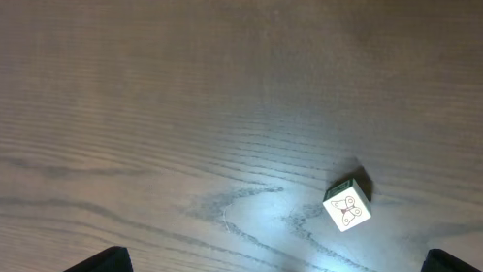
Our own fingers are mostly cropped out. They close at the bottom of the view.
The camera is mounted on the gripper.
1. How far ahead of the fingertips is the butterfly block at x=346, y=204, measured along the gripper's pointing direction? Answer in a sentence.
The gripper's remaining advance to be level with the butterfly block at x=346, y=204 is 146 mm.
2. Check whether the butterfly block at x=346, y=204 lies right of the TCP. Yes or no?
Yes
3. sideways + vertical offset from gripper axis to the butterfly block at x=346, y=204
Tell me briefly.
Go 62 mm to the right and 82 mm down.
